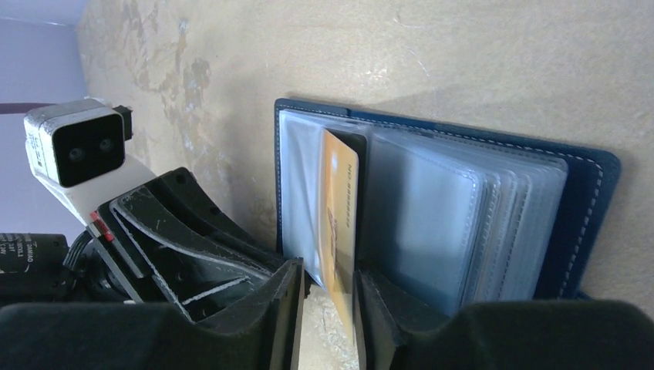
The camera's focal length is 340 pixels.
The lateral shift required before the jaws line up with the card holder located at (591, 163) is 8 centimeters right.
The straight-line distance between the gripper tips and the orange-yellow credit card is 3 centimeters.
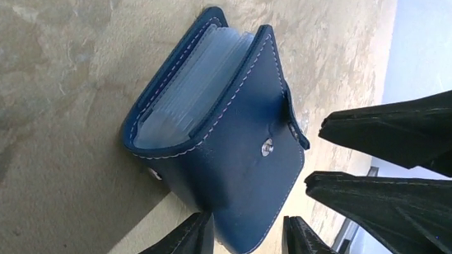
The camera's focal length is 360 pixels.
The lateral shift required before the jaws line up with the wallet is 1 centimeter left.
The straight-line distance between the gripper tips and the metal snap located at (267, 148) is 4 centimeters.
